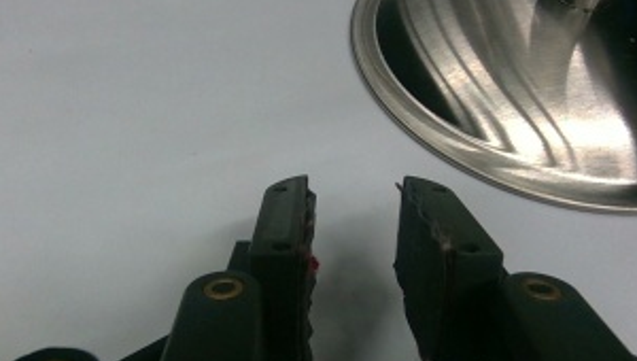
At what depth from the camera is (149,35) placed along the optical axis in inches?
6.69

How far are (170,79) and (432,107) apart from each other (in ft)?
0.284

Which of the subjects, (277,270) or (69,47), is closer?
(277,270)

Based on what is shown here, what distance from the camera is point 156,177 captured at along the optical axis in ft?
0.435

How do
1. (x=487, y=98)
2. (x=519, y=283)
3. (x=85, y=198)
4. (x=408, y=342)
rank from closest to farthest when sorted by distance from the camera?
(x=519, y=283) → (x=408, y=342) → (x=85, y=198) → (x=487, y=98)

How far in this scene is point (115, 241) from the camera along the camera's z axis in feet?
0.394

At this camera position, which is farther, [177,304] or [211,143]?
[211,143]

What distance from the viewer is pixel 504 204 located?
0.129 metres

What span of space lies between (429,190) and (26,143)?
0.400 feet

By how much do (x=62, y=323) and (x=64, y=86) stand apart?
3.32 inches

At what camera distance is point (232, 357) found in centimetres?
5.3

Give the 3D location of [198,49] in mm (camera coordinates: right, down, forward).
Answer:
(-43, -46, 166)

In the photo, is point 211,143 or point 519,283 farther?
point 211,143

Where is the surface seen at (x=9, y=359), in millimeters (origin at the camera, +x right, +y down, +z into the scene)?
(-71, 41, 102)

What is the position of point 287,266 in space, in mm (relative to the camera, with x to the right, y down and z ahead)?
(-5, 13, 70)

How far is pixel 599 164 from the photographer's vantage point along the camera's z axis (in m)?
0.135

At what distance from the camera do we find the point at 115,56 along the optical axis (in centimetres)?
16.3

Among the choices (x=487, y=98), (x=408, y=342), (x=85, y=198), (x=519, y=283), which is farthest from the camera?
(x=487, y=98)

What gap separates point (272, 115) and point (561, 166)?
3.45 inches

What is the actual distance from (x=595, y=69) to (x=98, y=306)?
0.547ft

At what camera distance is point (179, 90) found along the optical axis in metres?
0.154

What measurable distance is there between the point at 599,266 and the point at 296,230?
8.8 cm

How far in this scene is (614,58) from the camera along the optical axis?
158 millimetres
